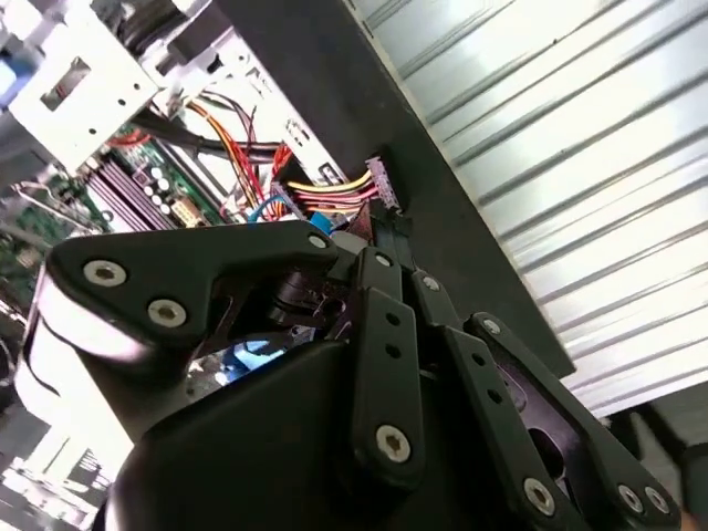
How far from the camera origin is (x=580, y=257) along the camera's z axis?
379 mm

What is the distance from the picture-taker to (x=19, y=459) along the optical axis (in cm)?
37.4

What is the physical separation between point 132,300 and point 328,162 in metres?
0.120

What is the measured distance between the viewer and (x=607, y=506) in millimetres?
80

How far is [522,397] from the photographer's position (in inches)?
4.27

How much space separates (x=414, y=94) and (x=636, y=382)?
1.211 ft

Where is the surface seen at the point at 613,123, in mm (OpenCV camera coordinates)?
(193, -103, 320)

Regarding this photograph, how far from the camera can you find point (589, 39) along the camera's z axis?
0.294 metres

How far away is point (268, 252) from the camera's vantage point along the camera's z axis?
10.1 centimetres

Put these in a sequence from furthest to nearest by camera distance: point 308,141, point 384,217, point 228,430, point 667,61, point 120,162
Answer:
1. point 120,162
2. point 667,61
3. point 308,141
4. point 384,217
5. point 228,430

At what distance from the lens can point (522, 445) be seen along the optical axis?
7.6 centimetres

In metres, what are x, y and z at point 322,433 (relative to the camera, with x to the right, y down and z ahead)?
(-0.005, 0.027, 0.069)

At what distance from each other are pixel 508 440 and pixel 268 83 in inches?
5.71

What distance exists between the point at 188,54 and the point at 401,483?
163 mm

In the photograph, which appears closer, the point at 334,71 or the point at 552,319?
the point at 334,71

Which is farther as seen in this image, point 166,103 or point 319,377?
point 166,103

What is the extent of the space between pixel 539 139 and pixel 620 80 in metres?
0.064

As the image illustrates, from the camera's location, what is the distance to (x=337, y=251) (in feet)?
0.402

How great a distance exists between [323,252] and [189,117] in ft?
0.898

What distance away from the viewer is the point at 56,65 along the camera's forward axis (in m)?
0.171

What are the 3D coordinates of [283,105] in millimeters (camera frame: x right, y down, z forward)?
(-26, -60, 167)

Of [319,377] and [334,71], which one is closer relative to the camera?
[319,377]

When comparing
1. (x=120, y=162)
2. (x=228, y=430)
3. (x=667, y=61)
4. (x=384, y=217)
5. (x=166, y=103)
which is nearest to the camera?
(x=228, y=430)
